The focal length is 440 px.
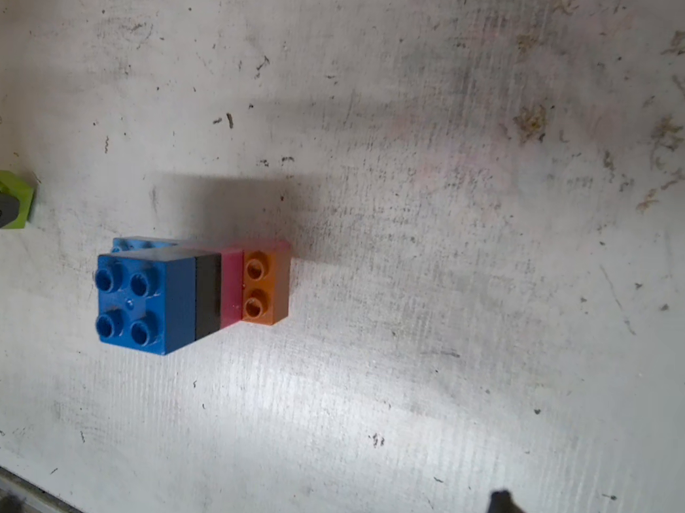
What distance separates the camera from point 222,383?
0.27 metres

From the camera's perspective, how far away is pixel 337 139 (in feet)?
0.79

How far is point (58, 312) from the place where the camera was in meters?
0.30

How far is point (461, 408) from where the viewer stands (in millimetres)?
236

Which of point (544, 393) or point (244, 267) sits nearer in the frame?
point (244, 267)

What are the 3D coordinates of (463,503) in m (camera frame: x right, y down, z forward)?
(0.060, 0.120, 0.239)

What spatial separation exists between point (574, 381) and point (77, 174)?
1.033 feet

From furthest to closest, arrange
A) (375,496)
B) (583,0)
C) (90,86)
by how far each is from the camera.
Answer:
(90,86) > (375,496) > (583,0)

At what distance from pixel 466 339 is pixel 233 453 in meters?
0.16

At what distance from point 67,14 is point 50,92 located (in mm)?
50

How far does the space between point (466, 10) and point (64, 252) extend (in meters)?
0.28

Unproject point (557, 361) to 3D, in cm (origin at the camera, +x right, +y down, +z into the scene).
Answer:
(9.5, 4.6, 22.5)

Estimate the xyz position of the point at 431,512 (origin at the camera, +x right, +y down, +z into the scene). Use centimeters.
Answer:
(4.5, 12.8, 24.3)

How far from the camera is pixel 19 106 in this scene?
11.46 inches

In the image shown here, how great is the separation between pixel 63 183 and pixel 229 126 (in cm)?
13.9

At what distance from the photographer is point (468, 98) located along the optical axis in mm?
227

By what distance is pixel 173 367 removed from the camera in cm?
27.5

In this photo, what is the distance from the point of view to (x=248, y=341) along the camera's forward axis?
0.26 metres

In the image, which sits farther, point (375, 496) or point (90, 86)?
point (90, 86)

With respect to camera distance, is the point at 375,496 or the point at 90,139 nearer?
the point at 375,496

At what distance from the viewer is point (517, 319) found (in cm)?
22.8

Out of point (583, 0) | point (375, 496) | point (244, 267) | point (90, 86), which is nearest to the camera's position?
point (244, 267)

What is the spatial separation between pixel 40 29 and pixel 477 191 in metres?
0.31
